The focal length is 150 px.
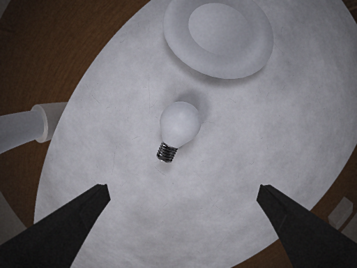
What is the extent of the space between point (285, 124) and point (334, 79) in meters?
0.210

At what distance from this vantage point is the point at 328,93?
0.199 metres

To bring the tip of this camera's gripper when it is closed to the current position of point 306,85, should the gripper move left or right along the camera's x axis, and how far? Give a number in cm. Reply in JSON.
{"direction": "right", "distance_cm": 25.3}

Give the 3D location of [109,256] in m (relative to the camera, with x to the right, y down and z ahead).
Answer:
(-0.232, 0.413, 0.337)

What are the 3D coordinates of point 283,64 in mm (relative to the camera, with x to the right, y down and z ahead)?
(191, -127, 199)

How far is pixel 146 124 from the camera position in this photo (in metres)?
0.235

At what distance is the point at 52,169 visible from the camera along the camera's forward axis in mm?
271

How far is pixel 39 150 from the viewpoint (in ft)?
3.576

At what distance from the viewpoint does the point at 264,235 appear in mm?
285

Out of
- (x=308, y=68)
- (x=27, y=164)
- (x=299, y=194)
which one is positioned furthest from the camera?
(x=27, y=164)

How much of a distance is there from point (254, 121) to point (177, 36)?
0.606 feet

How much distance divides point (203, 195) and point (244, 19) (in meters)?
0.332

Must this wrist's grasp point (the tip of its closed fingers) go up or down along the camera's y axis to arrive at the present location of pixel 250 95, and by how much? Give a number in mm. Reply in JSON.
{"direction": "up", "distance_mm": 101}

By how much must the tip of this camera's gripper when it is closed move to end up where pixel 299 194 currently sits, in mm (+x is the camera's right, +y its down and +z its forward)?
(291, 109, 171)

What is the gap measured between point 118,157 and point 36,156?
177.1 cm

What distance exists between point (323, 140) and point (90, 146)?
1.660 ft

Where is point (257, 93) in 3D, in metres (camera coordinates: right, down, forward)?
(0.130, -0.068, 0.215)

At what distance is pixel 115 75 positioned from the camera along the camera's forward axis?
21.9 cm

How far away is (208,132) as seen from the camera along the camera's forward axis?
0.233 meters

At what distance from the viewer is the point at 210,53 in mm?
201

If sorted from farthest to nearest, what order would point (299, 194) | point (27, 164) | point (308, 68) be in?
point (27, 164)
point (299, 194)
point (308, 68)

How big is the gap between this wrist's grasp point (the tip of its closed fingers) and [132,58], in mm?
222

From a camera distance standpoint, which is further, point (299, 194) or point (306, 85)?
point (299, 194)

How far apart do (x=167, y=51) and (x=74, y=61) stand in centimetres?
116.5

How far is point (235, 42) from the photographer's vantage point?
0.195m

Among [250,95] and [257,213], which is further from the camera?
[257,213]
